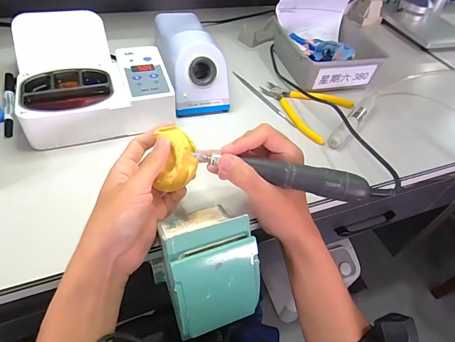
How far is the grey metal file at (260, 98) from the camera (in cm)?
51.8
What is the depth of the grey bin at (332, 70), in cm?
57.7
